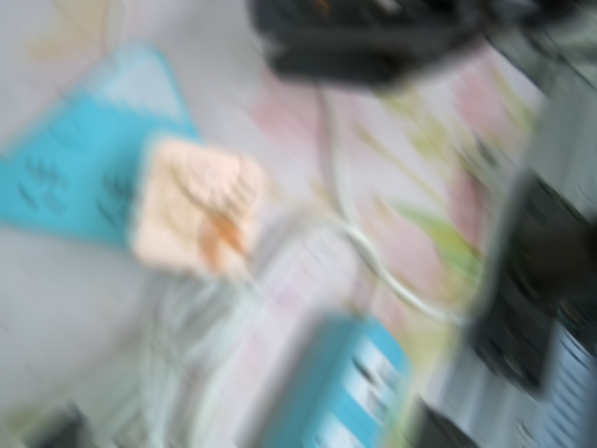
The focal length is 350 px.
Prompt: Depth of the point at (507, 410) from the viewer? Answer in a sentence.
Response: The camera is 29.8 centimetres from the point at (507, 410).

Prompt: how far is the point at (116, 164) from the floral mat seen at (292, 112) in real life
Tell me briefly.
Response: approx 16.6 centimetres

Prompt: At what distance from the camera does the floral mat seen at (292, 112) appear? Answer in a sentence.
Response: That's 31.3 centimetres.

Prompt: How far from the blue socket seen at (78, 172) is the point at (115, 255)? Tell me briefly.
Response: Somewhere around 5.6 centimetres.

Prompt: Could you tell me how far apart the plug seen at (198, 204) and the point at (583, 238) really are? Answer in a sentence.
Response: That's roughly 28.4 centimetres.

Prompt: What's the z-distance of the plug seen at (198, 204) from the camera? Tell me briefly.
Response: About 15.1 centimetres.

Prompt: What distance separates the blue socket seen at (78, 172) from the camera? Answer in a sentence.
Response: The camera is 18.6 centimetres from the blue socket seen at (78, 172).

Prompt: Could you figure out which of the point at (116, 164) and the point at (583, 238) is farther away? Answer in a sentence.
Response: It's the point at (583, 238).

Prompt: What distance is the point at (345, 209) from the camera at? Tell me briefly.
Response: 29.0 centimetres or so.

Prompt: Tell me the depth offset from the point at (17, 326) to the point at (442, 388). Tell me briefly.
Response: By about 10.4 centimetres.

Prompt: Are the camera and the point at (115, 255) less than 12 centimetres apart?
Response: No

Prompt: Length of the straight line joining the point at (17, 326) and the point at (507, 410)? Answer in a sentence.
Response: I get 35.8 centimetres.

